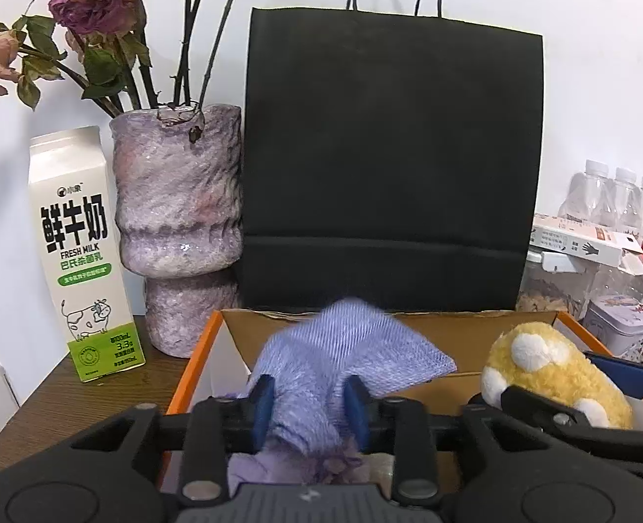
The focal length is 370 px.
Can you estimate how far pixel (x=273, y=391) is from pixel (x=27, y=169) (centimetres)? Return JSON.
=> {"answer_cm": 51.5}
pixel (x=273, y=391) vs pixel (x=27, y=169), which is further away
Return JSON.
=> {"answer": "pixel (x=27, y=169)"}
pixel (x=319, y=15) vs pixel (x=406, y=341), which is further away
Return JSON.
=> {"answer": "pixel (x=319, y=15)"}
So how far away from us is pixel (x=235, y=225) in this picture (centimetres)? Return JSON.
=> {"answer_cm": 32.9}
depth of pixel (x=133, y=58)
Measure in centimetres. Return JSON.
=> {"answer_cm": 24.9}
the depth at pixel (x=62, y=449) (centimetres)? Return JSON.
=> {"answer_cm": 5.7}
